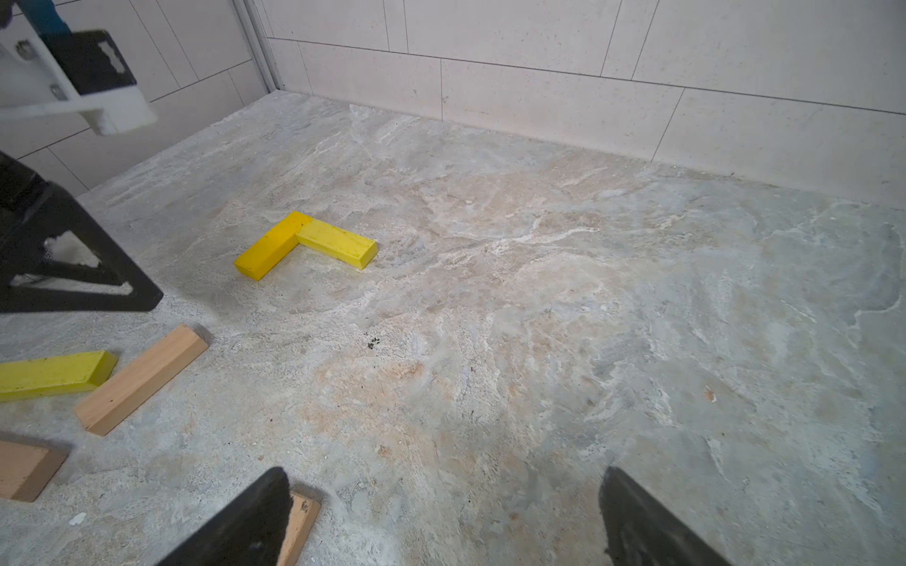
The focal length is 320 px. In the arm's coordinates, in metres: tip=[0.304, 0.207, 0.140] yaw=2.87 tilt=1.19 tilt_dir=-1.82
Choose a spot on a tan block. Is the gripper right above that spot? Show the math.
Tan block: pixel (298, 525)
Going straight down, the gripper lands at: (454, 542)
Offset right in the image ≈ -0.091 m
Offset up in the image ≈ 0.006 m
Image right, in the arm's axes = (cos(yaw), sin(yaw)) = (cos(2.87), sin(2.87)) = (-0.963, 0.268)
Image up, in the arm's axes = (-sin(yaw), cos(yaw)) = (-0.268, -0.963)
Move = offset right · image right + offset up · image up = -0.091 · (-0.963, 0.268) + 0.006 · (-0.268, -0.963) = (0.086, -0.030) m
New position = tip + move = (0.304, 0.207) + (0.086, -0.030) = (0.390, 0.177) m
Distance to move = √(0.086² + (-0.030)²) = 0.091 m
Lined up (within 0.02 m)? 0.091 ≥ 0.02, so no
